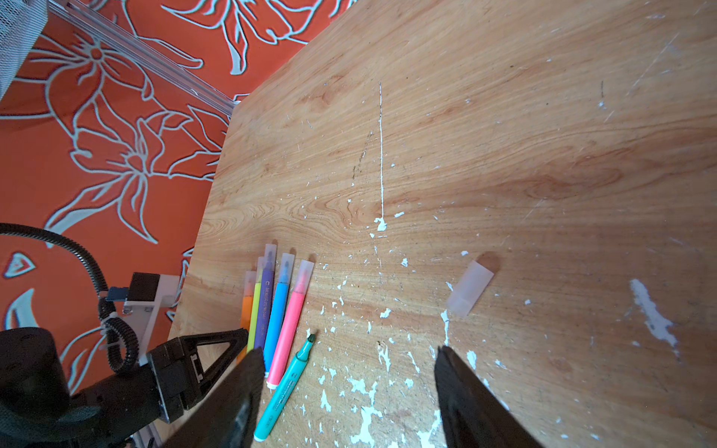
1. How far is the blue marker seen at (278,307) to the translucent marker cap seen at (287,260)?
5.4 centimeters
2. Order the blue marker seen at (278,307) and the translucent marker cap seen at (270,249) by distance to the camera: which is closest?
The blue marker
